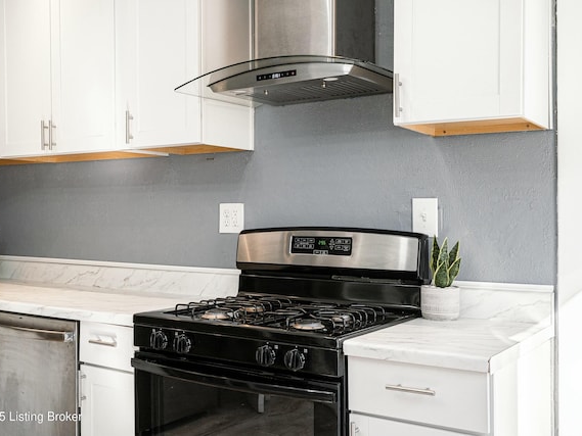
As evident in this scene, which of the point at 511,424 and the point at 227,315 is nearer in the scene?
the point at 511,424

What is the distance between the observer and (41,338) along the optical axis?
2.54 meters

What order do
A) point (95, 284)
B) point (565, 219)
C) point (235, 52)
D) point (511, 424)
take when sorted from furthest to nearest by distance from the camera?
point (95, 284) > point (235, 52) > point (565, 219) > point (511, 424)

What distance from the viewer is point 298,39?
2.33 meters

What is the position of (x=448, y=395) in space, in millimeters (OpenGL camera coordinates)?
(390, -440, -1666)

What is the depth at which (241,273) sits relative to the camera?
2.67 m

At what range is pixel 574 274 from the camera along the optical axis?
207 cm

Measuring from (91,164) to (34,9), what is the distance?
753mm

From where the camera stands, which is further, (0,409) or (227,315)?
(0,409)

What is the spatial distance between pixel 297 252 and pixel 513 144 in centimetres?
85

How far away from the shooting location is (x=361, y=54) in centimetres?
235

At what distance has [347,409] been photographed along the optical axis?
5.94 feet

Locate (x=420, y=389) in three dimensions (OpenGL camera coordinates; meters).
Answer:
(0.33, -0.43, -1.70)

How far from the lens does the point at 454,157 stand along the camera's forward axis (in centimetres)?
228

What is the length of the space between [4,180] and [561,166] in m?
2.91

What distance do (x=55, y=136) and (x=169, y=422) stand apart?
4.77 ft

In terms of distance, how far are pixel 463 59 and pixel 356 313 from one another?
0.84 meters

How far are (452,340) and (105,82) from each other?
1782 millimetres

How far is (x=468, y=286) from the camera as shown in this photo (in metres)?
2.24

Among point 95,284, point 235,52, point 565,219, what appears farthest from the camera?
point 95,284

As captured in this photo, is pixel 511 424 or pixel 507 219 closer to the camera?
pixel 511 424

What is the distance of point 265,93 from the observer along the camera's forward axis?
246cm

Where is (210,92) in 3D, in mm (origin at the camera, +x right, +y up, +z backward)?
(-295, 460, -2469)
